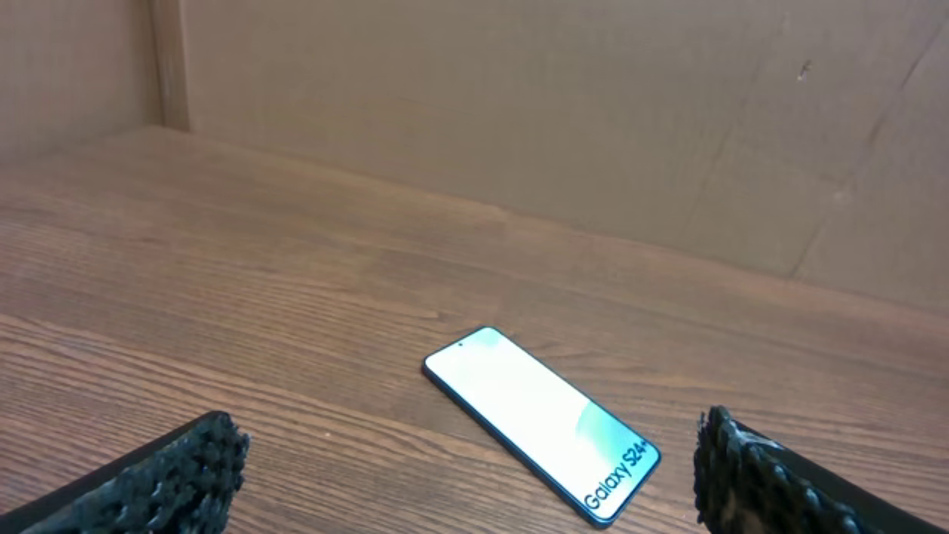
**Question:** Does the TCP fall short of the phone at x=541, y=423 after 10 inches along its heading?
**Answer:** no

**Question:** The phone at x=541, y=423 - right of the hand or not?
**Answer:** yes

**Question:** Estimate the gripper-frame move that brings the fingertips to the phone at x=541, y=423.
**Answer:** right 1.7 inches, down 6.1 inches, forward 6.5 inches

